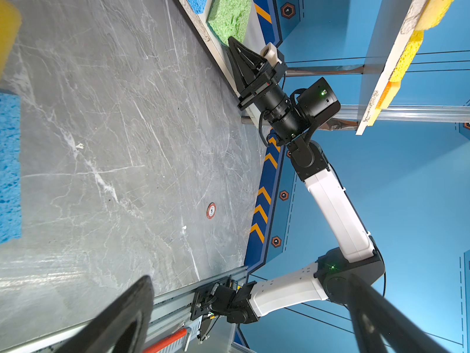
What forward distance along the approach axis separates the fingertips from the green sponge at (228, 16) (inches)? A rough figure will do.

14 inches

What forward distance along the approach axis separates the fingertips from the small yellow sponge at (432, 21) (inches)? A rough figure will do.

8 inches

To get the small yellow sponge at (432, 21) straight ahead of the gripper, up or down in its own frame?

up

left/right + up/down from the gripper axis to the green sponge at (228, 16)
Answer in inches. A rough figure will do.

left by 1 inch, up by 6 inches

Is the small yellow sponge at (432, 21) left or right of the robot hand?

right

